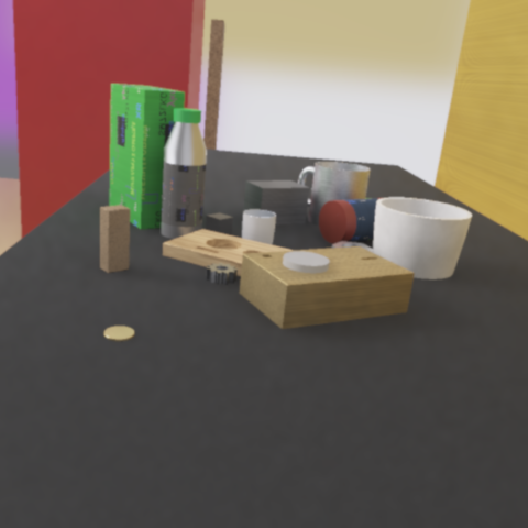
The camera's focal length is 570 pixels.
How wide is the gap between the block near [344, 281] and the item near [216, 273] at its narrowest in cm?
2 centimetres

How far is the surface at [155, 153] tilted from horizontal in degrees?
90 deg

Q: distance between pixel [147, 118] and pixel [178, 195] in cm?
9 centimetres

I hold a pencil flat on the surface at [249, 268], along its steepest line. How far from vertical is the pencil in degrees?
0 deg

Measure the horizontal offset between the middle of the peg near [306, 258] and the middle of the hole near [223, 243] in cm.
14 centimetres

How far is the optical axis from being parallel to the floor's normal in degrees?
72 deg

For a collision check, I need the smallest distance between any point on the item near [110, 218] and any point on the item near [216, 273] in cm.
7 centimetres

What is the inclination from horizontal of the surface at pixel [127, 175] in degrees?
90 deg

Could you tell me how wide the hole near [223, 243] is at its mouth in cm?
4 centimetres

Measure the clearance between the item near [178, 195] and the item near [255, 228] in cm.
5 centimetres

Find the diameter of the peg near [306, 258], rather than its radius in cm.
4 centimetres

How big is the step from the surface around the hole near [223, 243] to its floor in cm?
1 centimetre

